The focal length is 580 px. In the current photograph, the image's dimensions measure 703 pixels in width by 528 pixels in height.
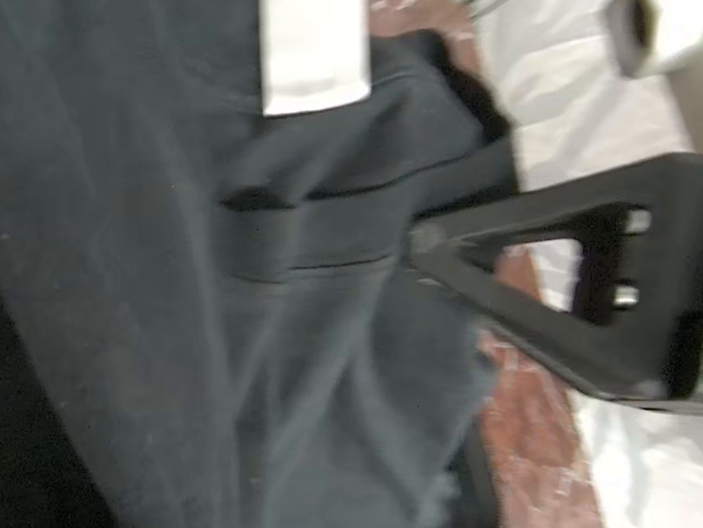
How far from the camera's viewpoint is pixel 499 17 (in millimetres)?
784

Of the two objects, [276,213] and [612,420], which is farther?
[612,420]

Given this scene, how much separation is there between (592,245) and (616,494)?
0.60 m

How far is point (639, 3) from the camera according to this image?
234 millimetres

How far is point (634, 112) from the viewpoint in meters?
0.72

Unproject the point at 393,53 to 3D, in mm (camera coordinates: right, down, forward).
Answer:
(12, -71, 228)

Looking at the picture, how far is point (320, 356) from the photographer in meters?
0.20

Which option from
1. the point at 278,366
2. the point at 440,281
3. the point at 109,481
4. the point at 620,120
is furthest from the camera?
the point at 620,120

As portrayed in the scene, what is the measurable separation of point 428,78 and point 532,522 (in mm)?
457

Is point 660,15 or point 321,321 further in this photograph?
point 660,15

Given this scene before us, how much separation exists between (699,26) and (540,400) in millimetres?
459

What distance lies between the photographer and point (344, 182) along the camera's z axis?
0.22 meters

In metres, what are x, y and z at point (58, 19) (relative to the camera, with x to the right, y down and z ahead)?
(-0.078, -0.061, 0.145)

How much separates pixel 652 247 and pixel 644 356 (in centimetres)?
3.0

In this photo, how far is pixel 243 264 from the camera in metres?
0.19

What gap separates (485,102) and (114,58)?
13.8 cm

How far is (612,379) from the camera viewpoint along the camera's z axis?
0.20m

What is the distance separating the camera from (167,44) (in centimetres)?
18.3

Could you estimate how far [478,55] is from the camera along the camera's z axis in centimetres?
72.4

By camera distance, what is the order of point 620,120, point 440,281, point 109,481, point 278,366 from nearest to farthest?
point 109,481
point 278,366
point 440,281
point 620,120

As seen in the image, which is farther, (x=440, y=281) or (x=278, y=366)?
(x=440, y=281)

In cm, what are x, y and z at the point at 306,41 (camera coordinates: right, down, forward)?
(-1.8, -7.3, 21.4)

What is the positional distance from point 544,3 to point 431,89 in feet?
1.96
